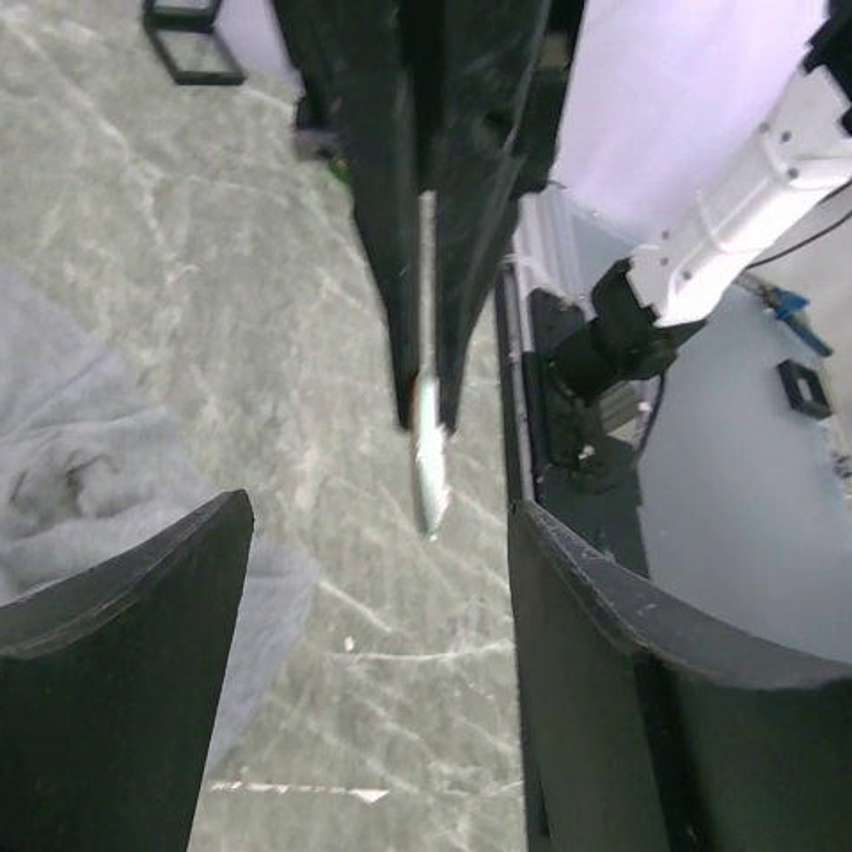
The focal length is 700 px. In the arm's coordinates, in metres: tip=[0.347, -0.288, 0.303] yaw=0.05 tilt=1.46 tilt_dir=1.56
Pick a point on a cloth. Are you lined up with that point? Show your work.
Cloth: pixel (6, 457)
Spot straight below the gripper: (139, 715)
Error right in the picture ≈ -0.097 m
Error up in the picture ≈ 0.109 m
Picture right, in the arm's axes = (cos(yaw), sin(yaw)) = (cos(0.05), sin(0.05)) = (0.999, 0.050)
Picture up, in the arm's axes = (-sin(yaw), cos(yaw)) = (-0.050, 0.999)
Move = error right · picture right + error up · picture up = -0.097 · (0.999, 0.050) + 0.109 · (-0.050, 0.999) = (-0.102, 0.104) m
Goal = tip + move = (0.347, -0.288) + (-0.102, 0.104) = (0.245, -0.184) m
Distance to move = √((-0.102)² + 0.104²) = 0.146 m
Lined up (within 0.02 m)? 0.146 ≥ 0.02, so no
